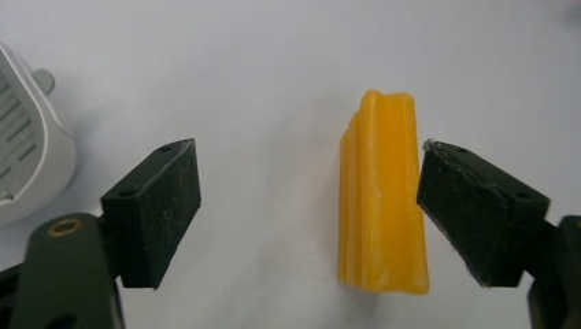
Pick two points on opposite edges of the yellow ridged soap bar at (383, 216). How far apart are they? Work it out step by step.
Actual size ≈ 10.3 cm
Edges: (383, 95), (383, 291)
Size in pixels = 291 - 95 = 196 px
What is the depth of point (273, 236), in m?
0.21
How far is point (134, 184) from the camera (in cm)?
7.5
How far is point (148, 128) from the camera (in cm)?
22.9
